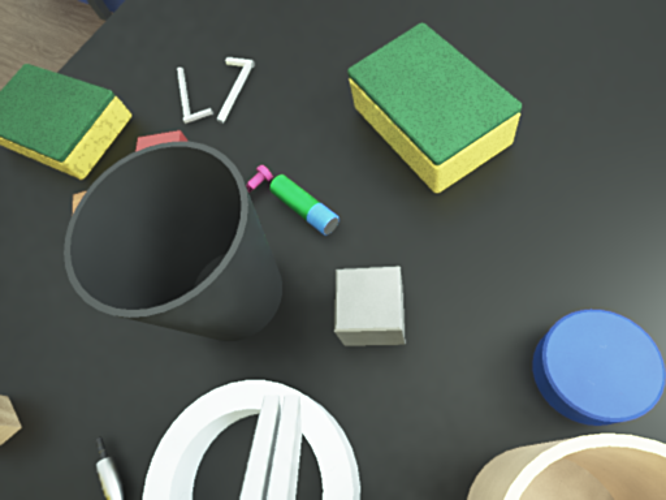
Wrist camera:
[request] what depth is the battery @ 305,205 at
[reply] The camera is 0.288 m from the battery @ 305,205.
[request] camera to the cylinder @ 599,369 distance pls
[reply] The cylinder @ 599,369 sits about 0.209 m away.
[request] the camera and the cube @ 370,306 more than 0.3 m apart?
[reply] No.
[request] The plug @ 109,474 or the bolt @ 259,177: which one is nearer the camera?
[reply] The plug.
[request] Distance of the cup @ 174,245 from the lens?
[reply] Somewhere near 0.269 m.
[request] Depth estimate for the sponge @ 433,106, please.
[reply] The camera is 0.274 m from the sponge @ 433,106.
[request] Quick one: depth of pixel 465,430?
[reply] Looks like 0.232 m.
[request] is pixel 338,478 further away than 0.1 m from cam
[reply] Yes.
